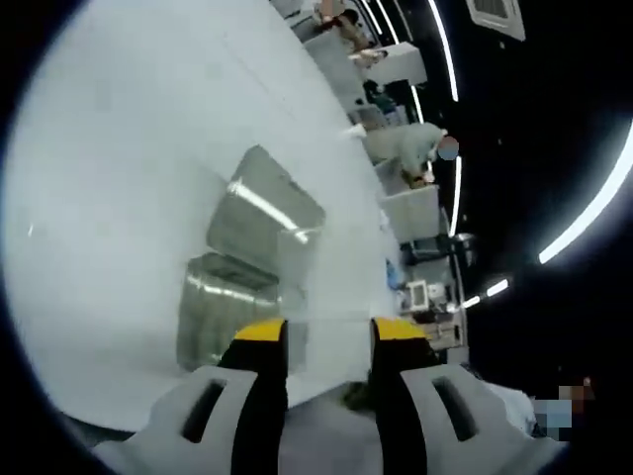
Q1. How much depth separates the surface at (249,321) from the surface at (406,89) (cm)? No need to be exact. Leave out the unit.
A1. 270

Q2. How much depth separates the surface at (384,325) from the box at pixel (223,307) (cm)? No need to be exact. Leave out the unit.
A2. 11

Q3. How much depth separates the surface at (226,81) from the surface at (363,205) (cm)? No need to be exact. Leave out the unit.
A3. 63

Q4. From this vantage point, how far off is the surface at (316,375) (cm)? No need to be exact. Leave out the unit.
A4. 32

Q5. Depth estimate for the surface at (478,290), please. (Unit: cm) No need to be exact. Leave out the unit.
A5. 407

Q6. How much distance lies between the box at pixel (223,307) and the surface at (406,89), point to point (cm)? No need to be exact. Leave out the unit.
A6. 409

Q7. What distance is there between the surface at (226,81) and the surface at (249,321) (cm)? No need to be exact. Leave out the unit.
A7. 38

